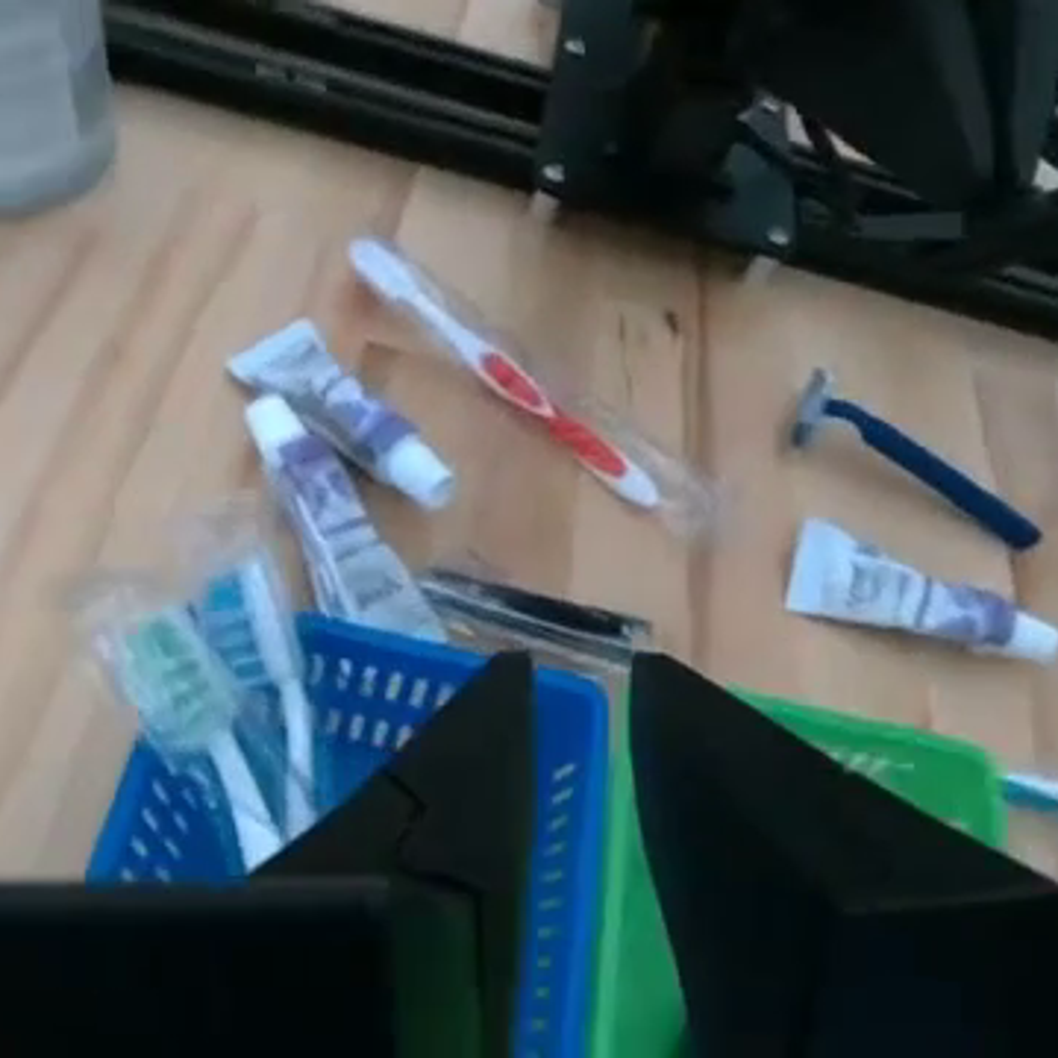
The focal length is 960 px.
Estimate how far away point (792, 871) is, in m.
0.062
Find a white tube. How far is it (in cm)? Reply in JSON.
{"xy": [853, 586], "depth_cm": 35.1}
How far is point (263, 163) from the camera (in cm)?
41.8
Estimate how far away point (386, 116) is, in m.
0.428
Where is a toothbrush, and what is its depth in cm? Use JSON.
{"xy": [389, 274], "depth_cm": 37.4}
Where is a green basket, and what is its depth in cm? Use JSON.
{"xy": [933, 768], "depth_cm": 27.3}
